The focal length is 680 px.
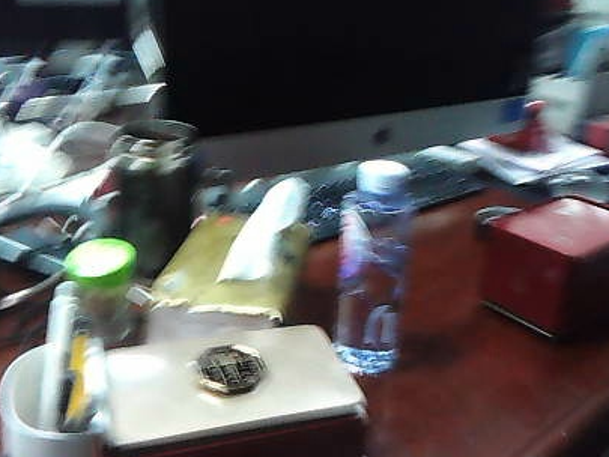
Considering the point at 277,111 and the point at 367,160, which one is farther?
the point at 367,160

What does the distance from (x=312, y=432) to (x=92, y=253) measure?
284 mm

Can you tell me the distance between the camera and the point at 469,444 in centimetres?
52.4

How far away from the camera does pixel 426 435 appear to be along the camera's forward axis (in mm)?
530

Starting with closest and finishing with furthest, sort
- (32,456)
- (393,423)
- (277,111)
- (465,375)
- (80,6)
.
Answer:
(32,456), (393,423), (465,375), (277,111), (80,6)

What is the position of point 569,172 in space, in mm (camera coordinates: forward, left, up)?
(1112, -433, 92)

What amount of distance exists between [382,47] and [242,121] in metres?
0.220

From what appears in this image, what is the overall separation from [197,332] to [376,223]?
0.537 ft

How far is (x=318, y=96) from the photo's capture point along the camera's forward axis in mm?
831

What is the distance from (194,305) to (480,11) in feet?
2.158

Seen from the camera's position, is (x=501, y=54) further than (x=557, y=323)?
Yes

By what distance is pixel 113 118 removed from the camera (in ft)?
4.037

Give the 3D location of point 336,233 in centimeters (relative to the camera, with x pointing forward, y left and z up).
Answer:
(85.6, -4.0, -0.7)

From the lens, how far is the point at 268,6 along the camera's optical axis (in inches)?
29.55

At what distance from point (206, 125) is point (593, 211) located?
42.6 cm

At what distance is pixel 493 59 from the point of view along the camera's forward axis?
1.005 m

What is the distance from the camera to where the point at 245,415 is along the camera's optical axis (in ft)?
1.312

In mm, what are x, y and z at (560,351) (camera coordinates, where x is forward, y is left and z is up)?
(650, -243, -116)

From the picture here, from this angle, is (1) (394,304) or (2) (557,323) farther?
(2) (557,323)

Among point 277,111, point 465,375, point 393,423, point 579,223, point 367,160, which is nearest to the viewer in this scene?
point 393,423

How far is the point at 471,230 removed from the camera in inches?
35.69

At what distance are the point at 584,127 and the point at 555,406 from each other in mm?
830

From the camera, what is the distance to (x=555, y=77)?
4.298ft
